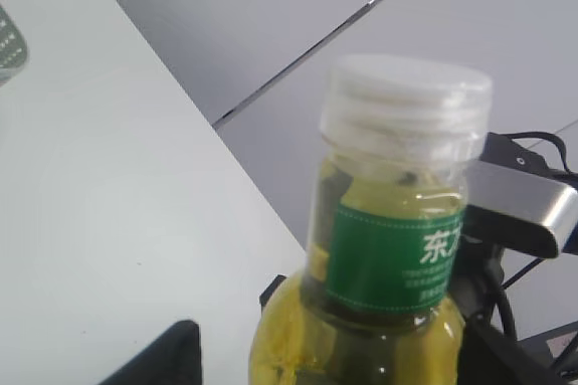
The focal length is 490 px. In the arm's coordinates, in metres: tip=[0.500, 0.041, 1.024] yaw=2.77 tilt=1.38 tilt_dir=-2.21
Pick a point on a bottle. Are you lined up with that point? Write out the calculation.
Bottle: pixel (400, 106)
Going straight down, the gripper lands at: (331, 355)
Offset right in the image ≈ -0.033 m (as if seen from straight overhead; perspective puts the point's pixel right of the landing spot)
Offset up in the image ≈ 0.029 m
Image right, in the arm's axes = (cos(yaw), sin(yaw)) = (cos(2.77), sin(2.77)) = (-0.932, 0.363)
Image up, in the arm's axes = (-sin(yaw), cos(yaw)) = (-0.363, -0.932)
Move = offset right * image right + offset up * image up = -0.033 * (-0.932, 0.363) + 0.029 * (-0.363, -0.932) = (0.020, -0.039) m
Target = tip + move = (0.500, 0.041) + (0.020, -0.039) = (0.520, 0.002) m
Length of the move = sqrt(0.020^2 + (-0.039)^2) = 0.044 m
Lined up (within 0.02 m)? 0.044 >= 0.02, so no
